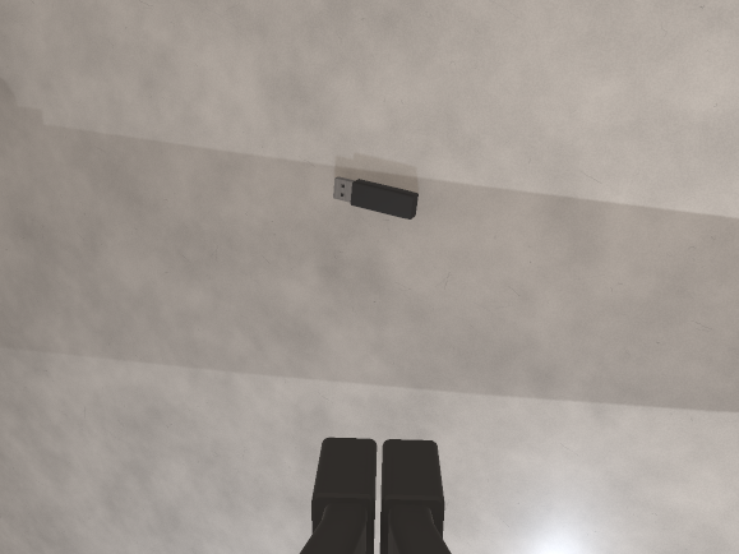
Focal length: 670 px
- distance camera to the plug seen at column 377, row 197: 36.9 centimeters
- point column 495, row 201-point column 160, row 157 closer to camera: point column 495, row 201
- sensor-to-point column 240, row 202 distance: 42.0 centimeters
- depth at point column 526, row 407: 38.6 centimeters
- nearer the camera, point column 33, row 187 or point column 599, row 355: point column 599, row 355
